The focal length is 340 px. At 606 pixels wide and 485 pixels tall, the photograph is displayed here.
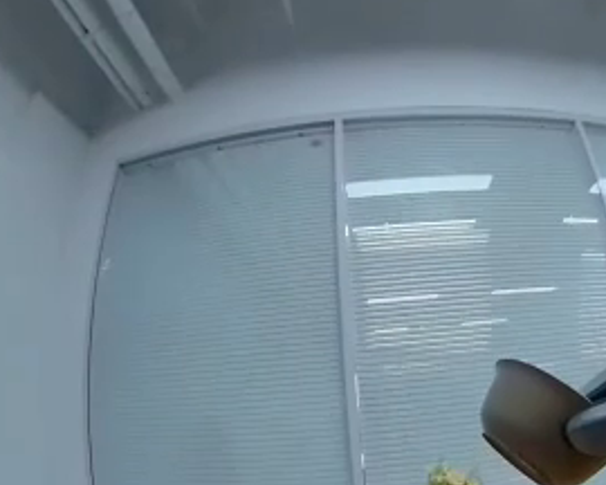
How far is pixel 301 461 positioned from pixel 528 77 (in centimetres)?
204.8

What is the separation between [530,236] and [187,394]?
143.5cm

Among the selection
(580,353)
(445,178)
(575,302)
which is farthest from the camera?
(445,178)

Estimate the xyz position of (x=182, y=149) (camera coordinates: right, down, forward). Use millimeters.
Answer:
(-574, -452, 1713)

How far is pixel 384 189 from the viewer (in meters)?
1.365

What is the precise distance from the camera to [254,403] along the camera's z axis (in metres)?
1.110

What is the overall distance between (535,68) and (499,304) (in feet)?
4.502

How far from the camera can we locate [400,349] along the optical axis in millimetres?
1066

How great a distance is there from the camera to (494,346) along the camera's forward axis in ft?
3.226

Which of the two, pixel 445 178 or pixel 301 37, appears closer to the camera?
pixel 445 178

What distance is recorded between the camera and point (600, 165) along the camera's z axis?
1208 millimetres

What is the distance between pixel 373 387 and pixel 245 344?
48.6 centimetres

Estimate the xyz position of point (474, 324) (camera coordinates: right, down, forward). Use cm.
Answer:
(58.3, 26.4, 103.8)

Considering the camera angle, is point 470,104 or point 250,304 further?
point 470,104

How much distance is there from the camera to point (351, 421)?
3.256 ft

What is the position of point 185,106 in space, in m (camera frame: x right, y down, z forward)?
(-0.627, -0.719, 1.867)

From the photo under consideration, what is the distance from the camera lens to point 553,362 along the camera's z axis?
90.0cm

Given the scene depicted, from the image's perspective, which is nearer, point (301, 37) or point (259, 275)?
point (259, 275)

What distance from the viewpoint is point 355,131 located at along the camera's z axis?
153.8 cm

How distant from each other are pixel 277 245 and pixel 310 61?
106.0 centimetres

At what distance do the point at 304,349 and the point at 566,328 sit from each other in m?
0.963

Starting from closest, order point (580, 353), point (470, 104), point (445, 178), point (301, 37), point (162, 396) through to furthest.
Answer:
point (580, 353)
point (162, 396)
point (445, 178)
point (470, 104)
point (301, 37)

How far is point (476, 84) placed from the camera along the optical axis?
153.1 cm
